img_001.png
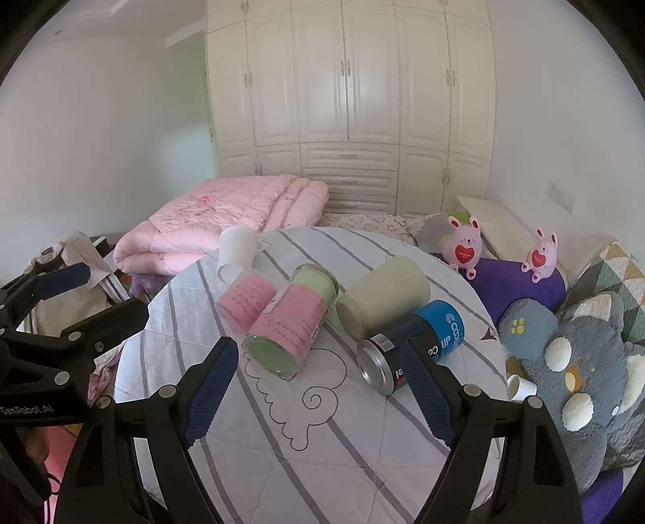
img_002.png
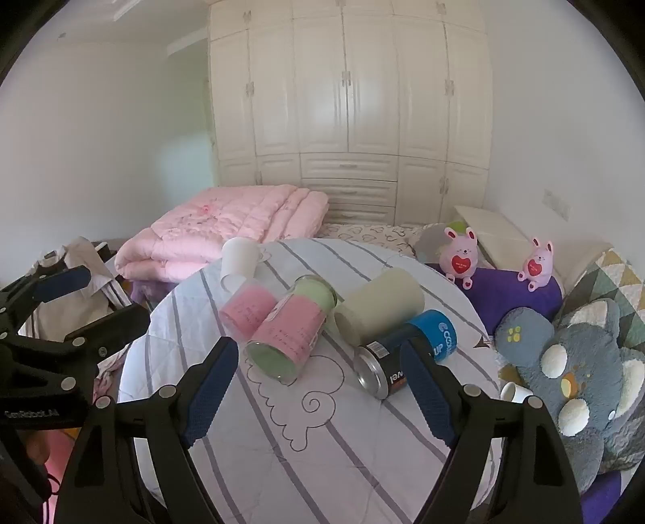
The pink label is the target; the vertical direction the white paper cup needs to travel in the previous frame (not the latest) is down.
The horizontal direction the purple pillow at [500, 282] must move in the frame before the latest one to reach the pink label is left.
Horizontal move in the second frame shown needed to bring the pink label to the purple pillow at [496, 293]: right.
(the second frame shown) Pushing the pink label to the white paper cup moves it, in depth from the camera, farther
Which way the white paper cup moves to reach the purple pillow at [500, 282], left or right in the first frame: right.
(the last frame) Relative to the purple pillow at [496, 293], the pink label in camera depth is closer.
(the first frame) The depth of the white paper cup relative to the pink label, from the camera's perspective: farther.
